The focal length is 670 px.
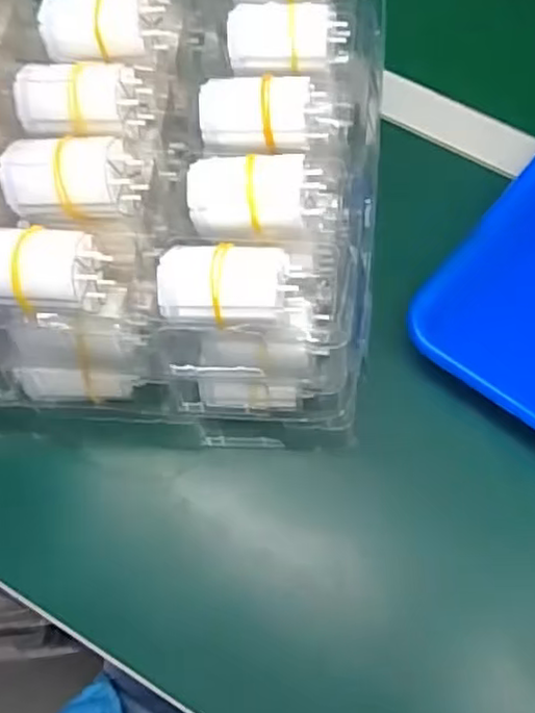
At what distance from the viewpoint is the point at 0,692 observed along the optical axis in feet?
3.40

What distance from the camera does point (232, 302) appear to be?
0.32 m

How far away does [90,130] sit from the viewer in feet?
1.26

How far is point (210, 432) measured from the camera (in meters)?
0.40

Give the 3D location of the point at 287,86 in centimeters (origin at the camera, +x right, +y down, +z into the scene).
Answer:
(1.4, -13.7, 36.1)

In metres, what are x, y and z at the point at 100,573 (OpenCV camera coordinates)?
(-0.108, 0.148, 0.460)

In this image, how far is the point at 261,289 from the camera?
0.32 meters

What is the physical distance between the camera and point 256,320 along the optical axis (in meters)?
0.32

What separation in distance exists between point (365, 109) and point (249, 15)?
10.3cm

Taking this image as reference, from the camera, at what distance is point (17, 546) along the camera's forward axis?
0.45m

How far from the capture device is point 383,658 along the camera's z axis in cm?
44.6

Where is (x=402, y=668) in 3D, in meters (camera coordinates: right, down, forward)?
(0.094, 0.217, 0.440)

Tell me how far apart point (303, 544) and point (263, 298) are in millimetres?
231

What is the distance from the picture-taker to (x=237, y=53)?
1.305 feet
